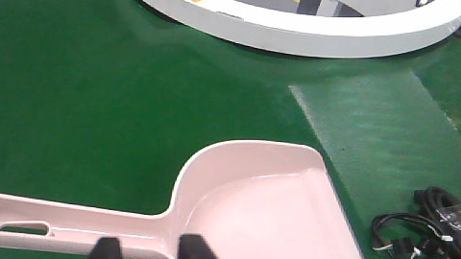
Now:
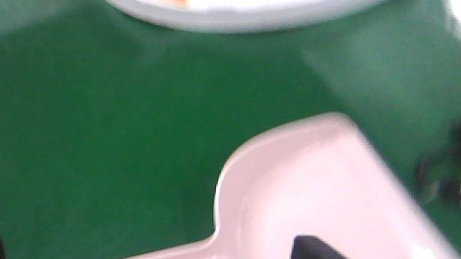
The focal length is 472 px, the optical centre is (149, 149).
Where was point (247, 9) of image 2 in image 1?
[252, 23]
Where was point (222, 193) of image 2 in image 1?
[185, 176]
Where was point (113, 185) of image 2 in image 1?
[69, 146]
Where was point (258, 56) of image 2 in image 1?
[250, 71]
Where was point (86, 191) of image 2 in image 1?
[39, 143]
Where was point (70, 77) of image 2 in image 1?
[57, 34]
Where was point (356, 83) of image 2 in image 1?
[336, 123]
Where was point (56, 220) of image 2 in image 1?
out of view
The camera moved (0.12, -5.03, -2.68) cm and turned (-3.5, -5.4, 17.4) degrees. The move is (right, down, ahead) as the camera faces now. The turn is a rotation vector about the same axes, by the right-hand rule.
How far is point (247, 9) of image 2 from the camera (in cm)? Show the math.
In image 1: (252, 23)
Lens distortion: small
Without the rotation = (252, 23) rotated by (3.5, 5.4, -17.4) degrees = (252, -44)
Shift in y = -44 - 9 = -53 px
Pixels from centre = -44 - 149 = -193 px
Depth = (focal length × move down - pixels from centre × move ahead) / shift = (472 × (-5.03) - (-193) × (-2.68)) / (-53) = (-2374.16 - 517.24) / (-53) = -2891.4 / (-53) = 54.6 cm
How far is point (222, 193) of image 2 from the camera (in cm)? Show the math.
In image 1: (185, 176)
Lens distortion: small
Without the rotation = (185, 176) rotated by (3.5, 5.4, -17.4) degrees = (232, 129)
Shift in y = 129 - 193 = -64 px
Pixels from centre = 129 - 149 = -20 px
Depth = (focal length × move down - pixels from centre × move ahead) / shift = (472 × (-5.03) - (-20) × (-2.68)) / (-64) = (-2374.16 - 53.6) / (-64) = -2427.76 / (-64) = 37.9 cm
